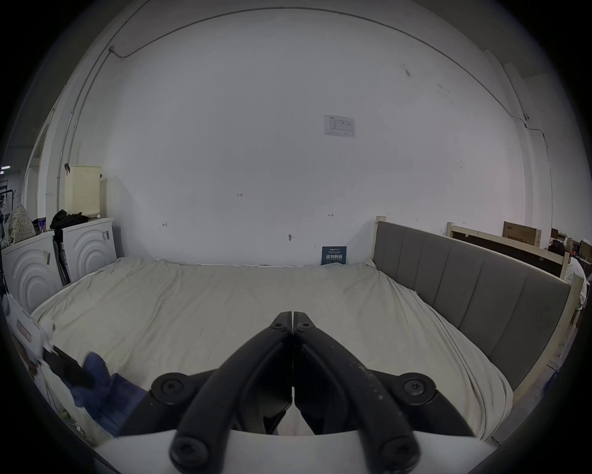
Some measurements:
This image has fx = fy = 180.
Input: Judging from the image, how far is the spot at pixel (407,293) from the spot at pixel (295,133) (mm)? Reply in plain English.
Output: The actual distance between the spot at pixel (407,293) and the spot at pixel (295,133) is close to 1137 mm.
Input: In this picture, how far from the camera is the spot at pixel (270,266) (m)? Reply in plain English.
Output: The distance from the camera to the spot at pixel (270,266) is 1.183 m.
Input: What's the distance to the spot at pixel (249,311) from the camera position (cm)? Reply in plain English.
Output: The estimated depth of the spot at pixel (249,311) from the camera is 60.5 cm.
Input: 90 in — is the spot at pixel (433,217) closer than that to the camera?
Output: Yes
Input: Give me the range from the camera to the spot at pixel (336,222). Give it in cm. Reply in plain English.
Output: From the viewpoint of this photo, the spot at pixel (336,222) is 117.6 cm away.
